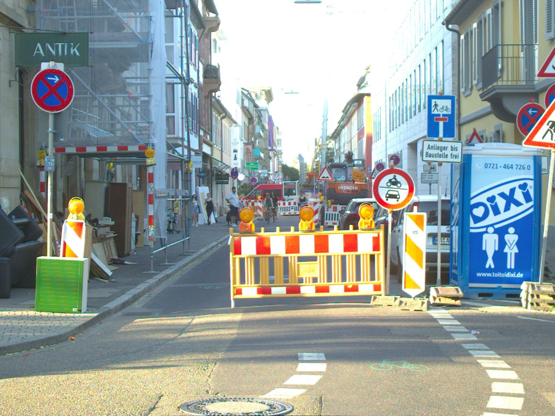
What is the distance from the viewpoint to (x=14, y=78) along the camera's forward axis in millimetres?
20290

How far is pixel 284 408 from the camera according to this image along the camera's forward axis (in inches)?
332

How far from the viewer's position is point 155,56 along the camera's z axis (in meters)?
24.9

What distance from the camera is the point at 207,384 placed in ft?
31.1

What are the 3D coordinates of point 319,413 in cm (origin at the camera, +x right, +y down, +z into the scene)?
(29, 142, 831)

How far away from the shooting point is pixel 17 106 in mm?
20641

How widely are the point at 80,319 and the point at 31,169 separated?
7440 mm

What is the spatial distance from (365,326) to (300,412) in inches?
228

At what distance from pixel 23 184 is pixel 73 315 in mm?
6382

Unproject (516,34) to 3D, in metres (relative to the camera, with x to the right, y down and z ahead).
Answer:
(6.89, -4.97, 34.38)

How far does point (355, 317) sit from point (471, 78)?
29.9 meters

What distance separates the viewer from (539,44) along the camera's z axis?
105 feet

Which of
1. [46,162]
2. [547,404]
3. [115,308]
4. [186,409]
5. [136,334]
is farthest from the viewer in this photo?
[46,162]

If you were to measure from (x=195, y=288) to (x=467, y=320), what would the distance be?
6.70 meters

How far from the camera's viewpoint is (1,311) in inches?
599

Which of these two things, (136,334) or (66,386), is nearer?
(66,386)

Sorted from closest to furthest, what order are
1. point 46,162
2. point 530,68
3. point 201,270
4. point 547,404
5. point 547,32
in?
point 547,404 → point 46,162 → point 201,270 → point 547,32 → point 530,68

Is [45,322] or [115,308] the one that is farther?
[115,308]

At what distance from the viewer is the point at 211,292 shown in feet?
64.6

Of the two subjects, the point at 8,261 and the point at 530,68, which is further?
the point at 530,68

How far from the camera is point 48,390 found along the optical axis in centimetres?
936

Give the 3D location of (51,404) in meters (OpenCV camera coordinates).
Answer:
(-1.66, 1.44, 8.73)

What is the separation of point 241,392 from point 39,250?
9.55 metres
